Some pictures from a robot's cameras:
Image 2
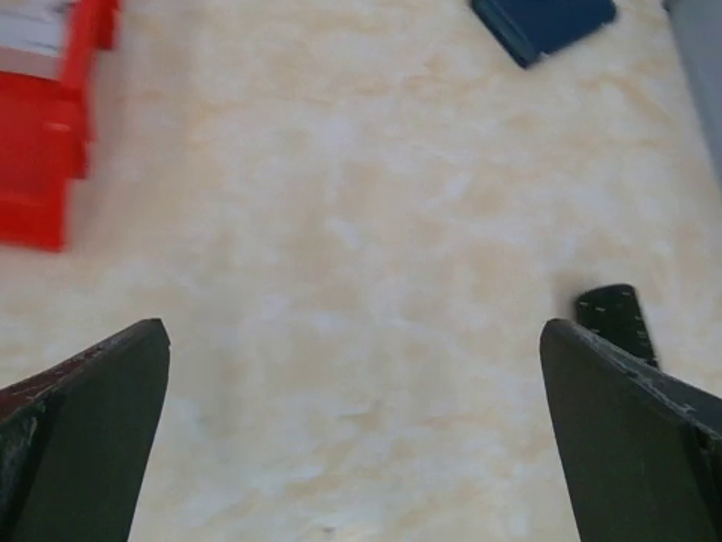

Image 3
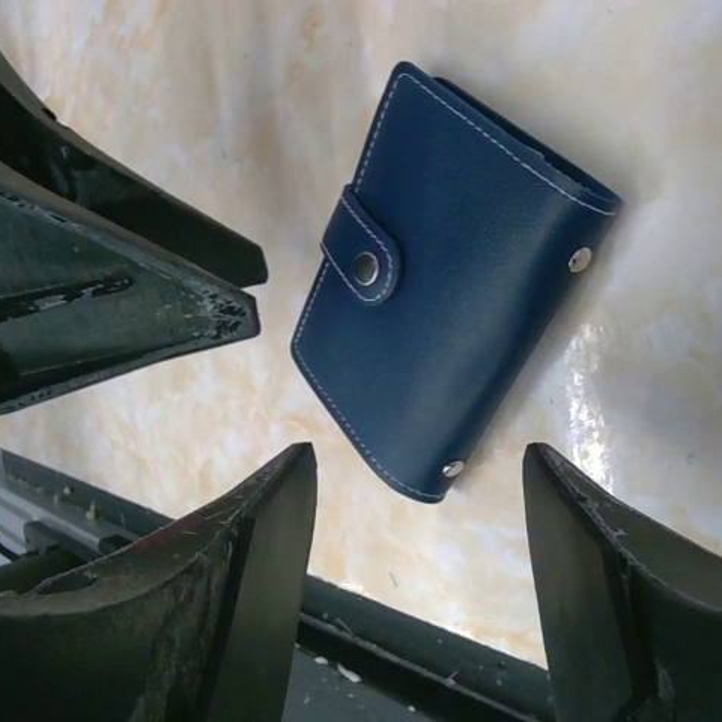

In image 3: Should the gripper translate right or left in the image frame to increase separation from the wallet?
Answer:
left
